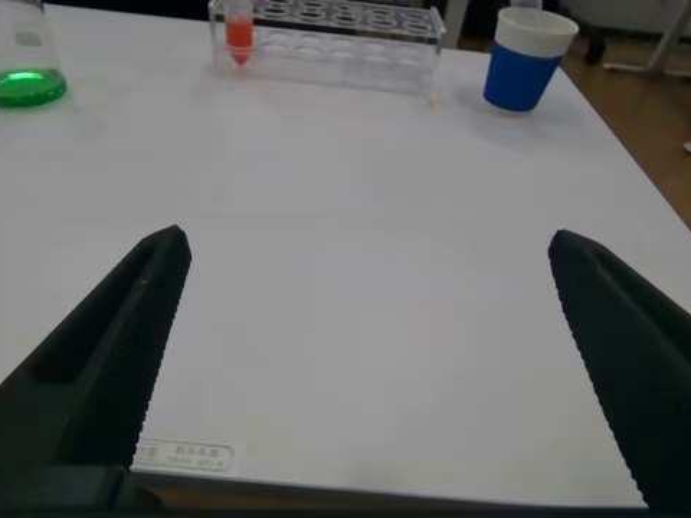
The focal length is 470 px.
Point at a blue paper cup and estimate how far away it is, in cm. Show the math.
Location: (534, 33)
Edges: (492, 54), (557, 66)
Size in the image = √((557 − 492)² + (66 − 54)²) = 66 px
Physical size ≈ 6.4 cm
Depth = focal length × physical size ÷ size in the image = 470 × 6.4 ÷ 66 = 45.6 cm
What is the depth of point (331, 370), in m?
0.256
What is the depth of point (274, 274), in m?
0.304
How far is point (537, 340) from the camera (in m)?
0.285
